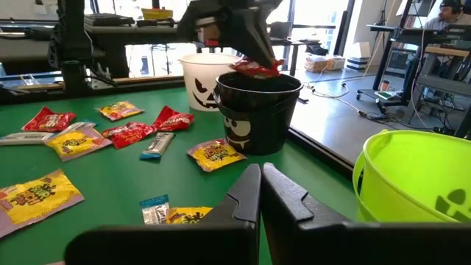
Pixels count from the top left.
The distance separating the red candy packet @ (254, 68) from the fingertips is 262 millimeters.
